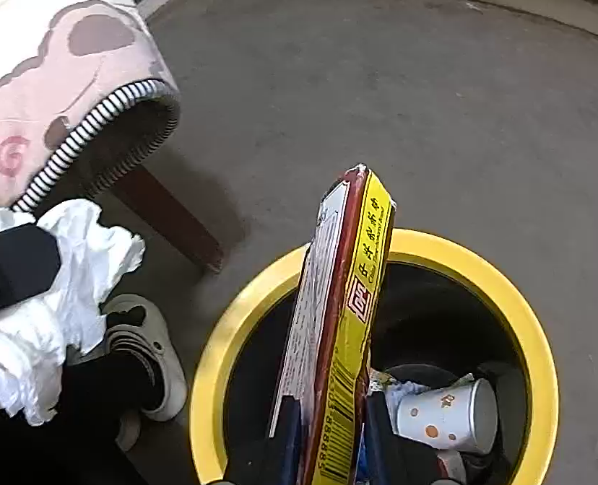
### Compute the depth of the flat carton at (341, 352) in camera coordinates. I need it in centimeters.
I'd estimate 11.3 cm.

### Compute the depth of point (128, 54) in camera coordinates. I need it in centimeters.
I'd estimate 22.4 cm.

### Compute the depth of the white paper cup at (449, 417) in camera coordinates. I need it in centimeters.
I'd estimate 35.6 cm.

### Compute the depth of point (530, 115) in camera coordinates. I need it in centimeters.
I'd estimate 67.1 cm.

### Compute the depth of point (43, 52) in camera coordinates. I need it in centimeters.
I'd estimate 21.7 cm.

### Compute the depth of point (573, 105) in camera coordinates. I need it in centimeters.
I'd estimate 65.0 cm.

